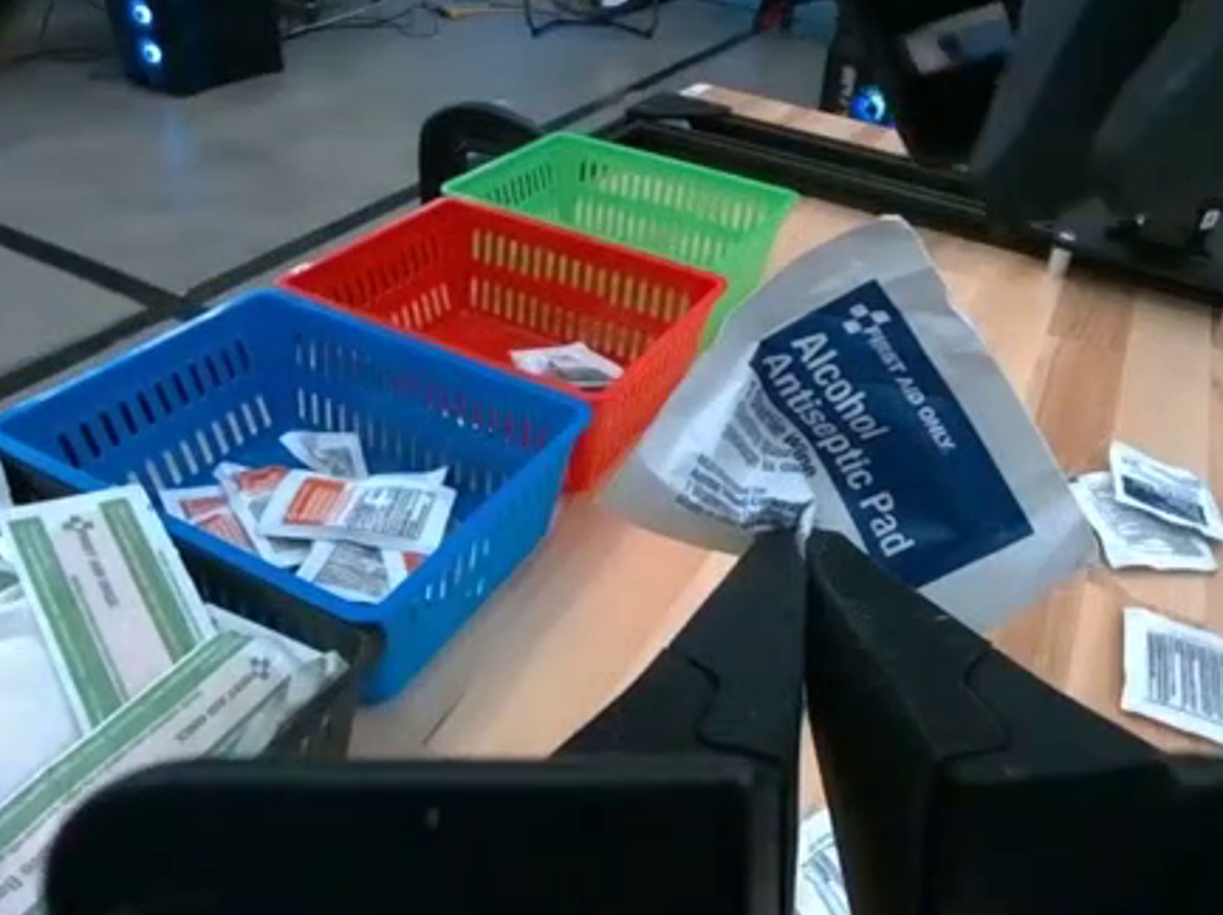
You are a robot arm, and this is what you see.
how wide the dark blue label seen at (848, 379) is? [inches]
0.6 inches
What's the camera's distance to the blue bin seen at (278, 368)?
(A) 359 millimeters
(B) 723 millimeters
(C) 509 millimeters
A
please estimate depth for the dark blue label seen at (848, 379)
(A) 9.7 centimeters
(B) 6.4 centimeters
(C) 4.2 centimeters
A
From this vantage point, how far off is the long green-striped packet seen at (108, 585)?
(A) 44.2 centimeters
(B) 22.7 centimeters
B
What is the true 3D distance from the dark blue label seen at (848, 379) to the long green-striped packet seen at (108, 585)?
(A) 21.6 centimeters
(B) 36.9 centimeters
A
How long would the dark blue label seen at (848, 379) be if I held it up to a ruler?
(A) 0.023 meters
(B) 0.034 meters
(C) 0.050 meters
B
